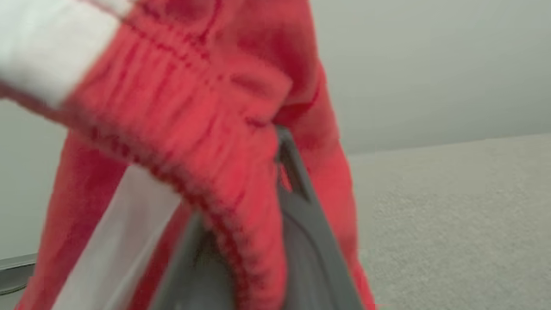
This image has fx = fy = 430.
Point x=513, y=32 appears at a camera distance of 885 mm.
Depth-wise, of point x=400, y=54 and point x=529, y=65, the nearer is point x=400, y=54.
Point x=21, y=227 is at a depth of 642 mm.
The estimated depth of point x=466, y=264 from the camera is 337 mm.
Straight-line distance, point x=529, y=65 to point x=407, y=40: 386 mm.
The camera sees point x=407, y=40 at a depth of 775 mm.
